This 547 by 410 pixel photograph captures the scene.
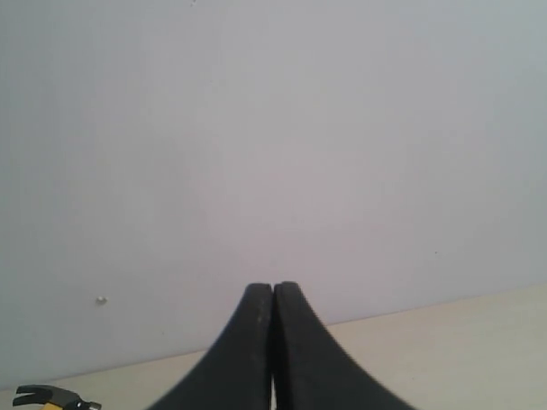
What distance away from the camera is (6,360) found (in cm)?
77.0

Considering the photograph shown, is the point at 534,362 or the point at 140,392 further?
the point at 140,392

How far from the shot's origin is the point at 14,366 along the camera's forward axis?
77.2 cm

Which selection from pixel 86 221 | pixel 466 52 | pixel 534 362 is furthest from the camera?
pixel 86 221

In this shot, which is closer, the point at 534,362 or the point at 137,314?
the point at 534,362

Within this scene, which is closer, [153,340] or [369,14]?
[369,14]

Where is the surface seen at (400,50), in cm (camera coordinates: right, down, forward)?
(16.8, -20.5, 58.7)

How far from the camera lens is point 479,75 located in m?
0.59

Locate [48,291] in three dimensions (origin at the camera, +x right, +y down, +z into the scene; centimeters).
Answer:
(-36.5, 14.0, 72.5)

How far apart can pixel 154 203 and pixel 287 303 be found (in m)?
0.60

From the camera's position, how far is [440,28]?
1.894ft

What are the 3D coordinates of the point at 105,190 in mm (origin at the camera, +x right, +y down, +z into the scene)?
(-252, -22, 668)

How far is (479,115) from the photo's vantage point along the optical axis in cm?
60.7

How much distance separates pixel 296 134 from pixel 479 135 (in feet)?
0.82

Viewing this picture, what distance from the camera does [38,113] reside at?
0.64 meters

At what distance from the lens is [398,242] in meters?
0.67

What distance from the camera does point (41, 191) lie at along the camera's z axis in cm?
67.4

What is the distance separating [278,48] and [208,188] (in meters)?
0.22

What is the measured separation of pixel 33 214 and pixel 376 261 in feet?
1.74

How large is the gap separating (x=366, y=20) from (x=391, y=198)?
0.25 m

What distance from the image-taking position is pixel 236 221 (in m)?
0.67

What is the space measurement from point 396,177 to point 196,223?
0.993 feet

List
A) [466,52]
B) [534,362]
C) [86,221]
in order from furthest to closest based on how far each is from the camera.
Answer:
[86,221] > [466,52] > [534,362]
